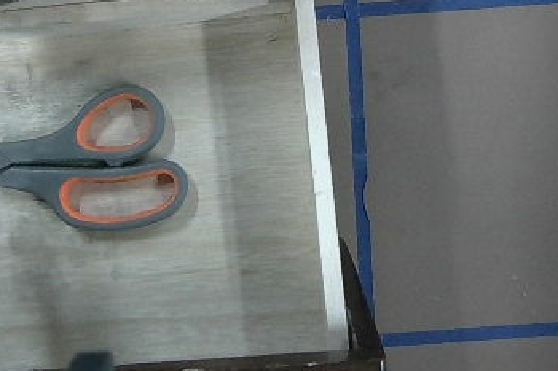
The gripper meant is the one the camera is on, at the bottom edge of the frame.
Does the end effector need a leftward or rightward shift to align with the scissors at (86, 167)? left
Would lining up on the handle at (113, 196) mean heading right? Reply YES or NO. NO
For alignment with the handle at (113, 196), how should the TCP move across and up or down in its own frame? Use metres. left 0.106, down 0.023
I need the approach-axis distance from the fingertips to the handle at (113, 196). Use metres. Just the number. 0.252
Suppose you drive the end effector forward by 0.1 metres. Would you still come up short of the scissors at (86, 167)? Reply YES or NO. YES
